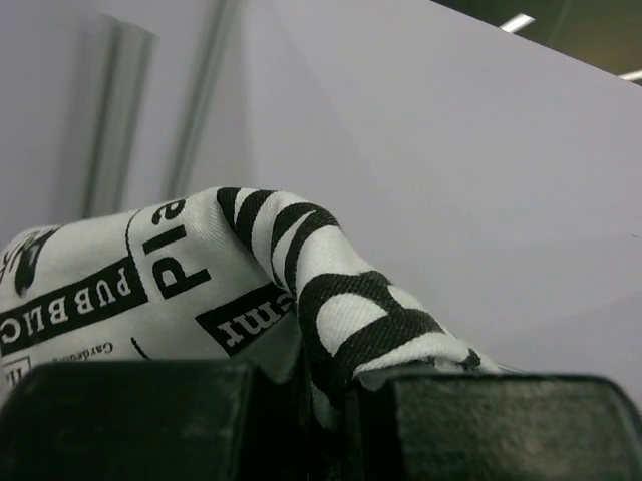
Taking depth into account, the point at (229,364) and the point at (51,356) are 16cm apart.
Depth comparison of the point at (459,271) and the point at (39,72): the farther is the point at (459,271).
The camera sees the point at (51,356) at a depth of 15cm.
Given the point at (179,110) and the point at (105,363), the farther one from the lens is the point at (179,110).
The distance separating the point at (105,363) and the point at (428,280) is roughly 72cm.
